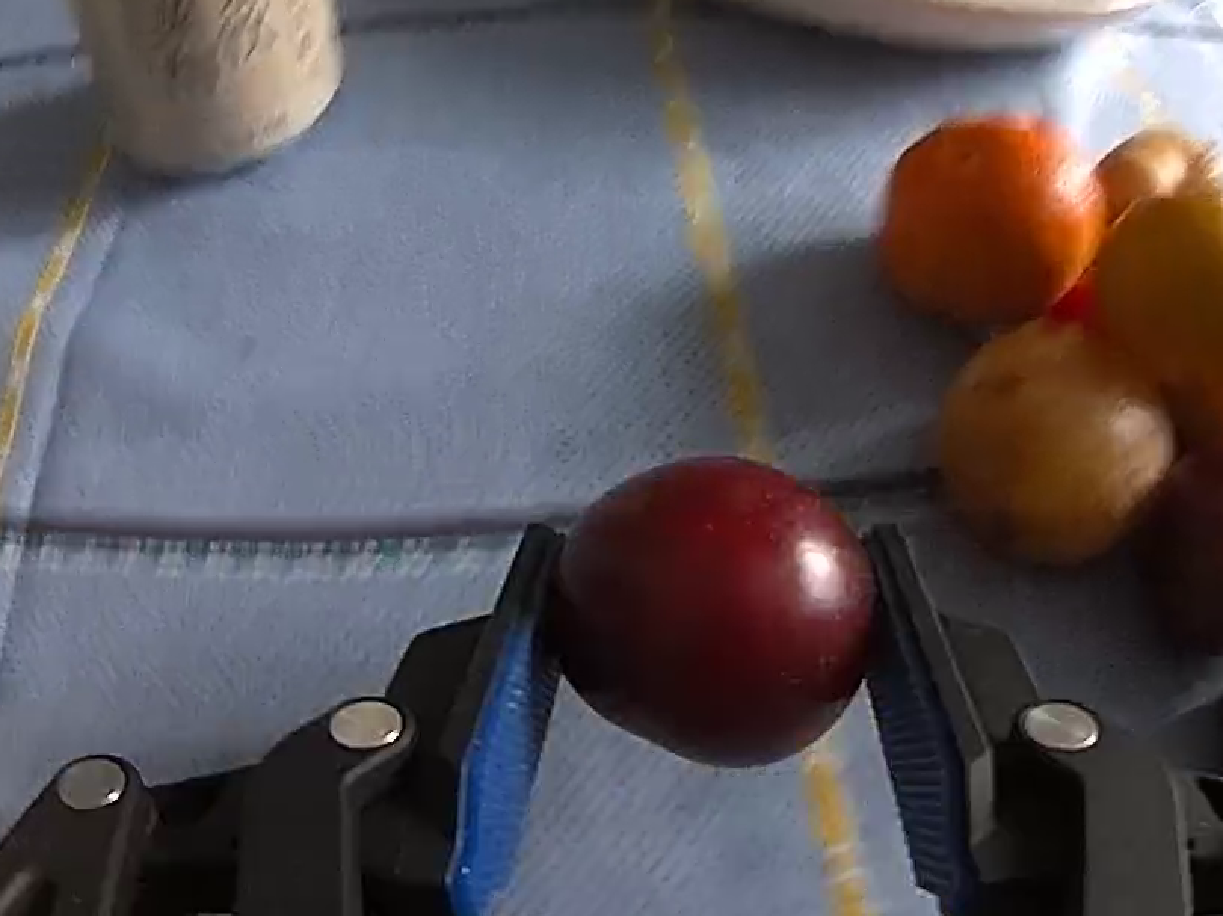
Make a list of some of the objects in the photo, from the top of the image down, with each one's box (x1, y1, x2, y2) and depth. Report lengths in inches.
orange fruit: [879, 115, 1107, 326]; 7.0 in
orange fruit: [938, 320, 1175, 564]; 6.0 in

